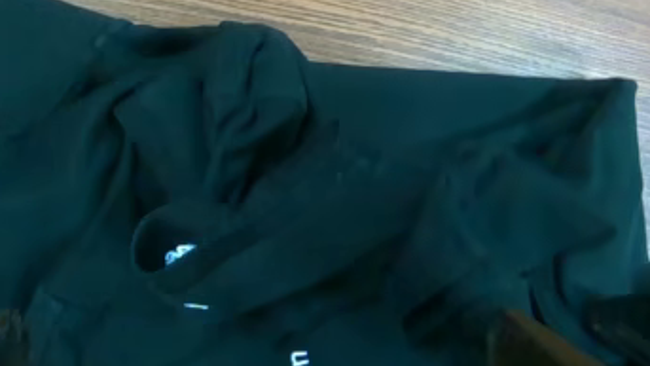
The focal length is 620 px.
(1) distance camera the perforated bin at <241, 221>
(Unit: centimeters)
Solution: Not in view.
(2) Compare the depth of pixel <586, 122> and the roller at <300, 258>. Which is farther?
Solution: Roller not found.
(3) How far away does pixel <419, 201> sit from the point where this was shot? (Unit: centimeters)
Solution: About 31.1 cm.
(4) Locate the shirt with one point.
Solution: <283, 196>
